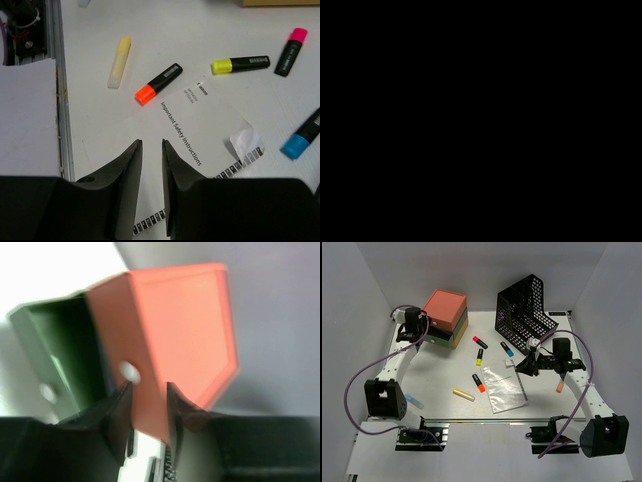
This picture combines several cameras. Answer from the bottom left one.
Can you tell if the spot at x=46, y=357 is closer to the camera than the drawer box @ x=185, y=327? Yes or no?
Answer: Yes
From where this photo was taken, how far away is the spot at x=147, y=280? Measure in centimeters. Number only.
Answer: 18.6
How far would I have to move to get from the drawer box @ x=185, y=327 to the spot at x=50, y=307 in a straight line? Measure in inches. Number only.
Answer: 5.9
